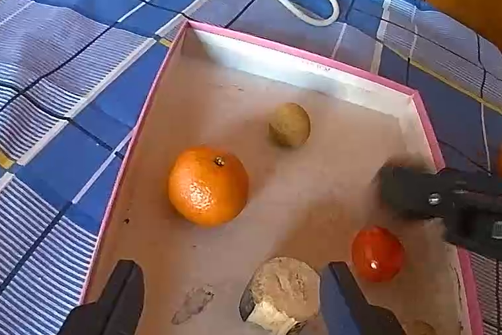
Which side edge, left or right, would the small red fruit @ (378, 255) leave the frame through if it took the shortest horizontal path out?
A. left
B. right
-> B
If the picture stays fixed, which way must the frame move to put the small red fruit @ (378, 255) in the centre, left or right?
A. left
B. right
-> B
